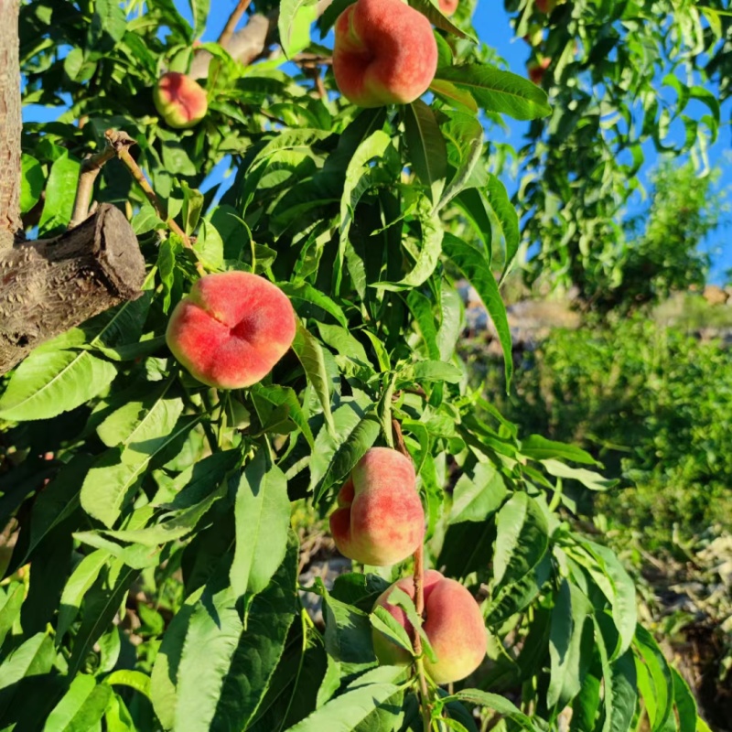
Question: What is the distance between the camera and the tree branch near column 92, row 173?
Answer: 69.4 cm

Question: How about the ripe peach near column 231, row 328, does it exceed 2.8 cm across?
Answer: yes

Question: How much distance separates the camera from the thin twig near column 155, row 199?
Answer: 69.4 cm

